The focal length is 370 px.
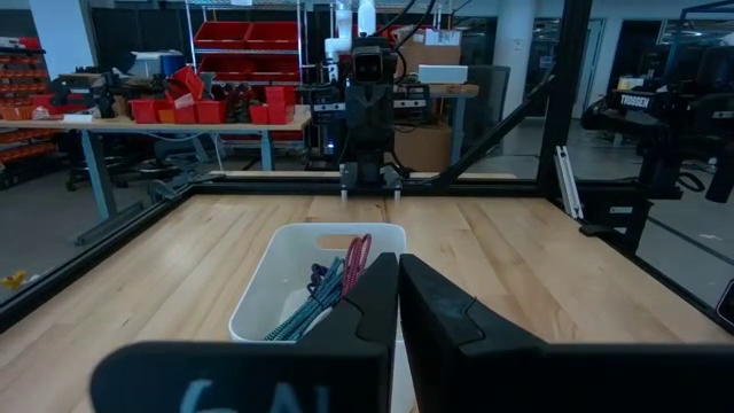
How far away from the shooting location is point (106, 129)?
2.199 meters

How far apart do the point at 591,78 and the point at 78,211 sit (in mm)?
5867

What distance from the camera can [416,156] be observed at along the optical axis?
252.0cm

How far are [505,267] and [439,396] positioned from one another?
453 mm

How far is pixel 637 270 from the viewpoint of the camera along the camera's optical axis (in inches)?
19.18

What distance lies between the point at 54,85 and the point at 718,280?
4.252 metres

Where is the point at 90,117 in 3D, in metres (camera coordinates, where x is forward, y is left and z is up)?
(2.343, 1.783, 0.593)

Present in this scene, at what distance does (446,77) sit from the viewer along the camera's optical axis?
2.269m

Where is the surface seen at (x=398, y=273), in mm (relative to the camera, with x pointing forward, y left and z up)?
(93, -7, -16)

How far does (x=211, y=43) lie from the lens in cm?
400.7

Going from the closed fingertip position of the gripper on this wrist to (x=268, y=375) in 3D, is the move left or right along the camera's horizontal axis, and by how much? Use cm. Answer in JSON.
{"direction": "left", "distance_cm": 1.9}

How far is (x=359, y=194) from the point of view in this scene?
756 millimetres

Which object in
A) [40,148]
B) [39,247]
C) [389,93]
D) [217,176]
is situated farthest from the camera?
[40,148]

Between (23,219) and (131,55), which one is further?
(131,55)

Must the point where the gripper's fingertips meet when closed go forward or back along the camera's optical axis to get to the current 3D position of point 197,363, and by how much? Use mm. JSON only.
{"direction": "back", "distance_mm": 76}

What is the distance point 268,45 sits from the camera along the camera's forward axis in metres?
4.012

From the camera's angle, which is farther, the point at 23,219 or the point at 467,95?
the point at 23,219

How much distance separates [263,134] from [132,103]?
2.520ft

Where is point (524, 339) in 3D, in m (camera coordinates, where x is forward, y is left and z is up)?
(0.061, -0.025, -0.021)

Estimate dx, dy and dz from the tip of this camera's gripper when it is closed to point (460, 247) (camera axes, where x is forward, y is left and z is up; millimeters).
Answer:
(439, -124, -35)

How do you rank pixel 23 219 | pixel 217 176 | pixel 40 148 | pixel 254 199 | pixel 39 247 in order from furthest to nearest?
pixel 40 148, pixel 23 219, pixel 39 247, pixel 217 176, pixel 254 199

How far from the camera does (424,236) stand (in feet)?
1.911

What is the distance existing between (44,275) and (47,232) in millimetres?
2990

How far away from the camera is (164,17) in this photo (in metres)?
4.223

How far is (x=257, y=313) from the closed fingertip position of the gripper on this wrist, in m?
0.243

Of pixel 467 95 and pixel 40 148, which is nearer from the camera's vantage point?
pixel 467 95

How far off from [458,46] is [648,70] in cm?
370.6
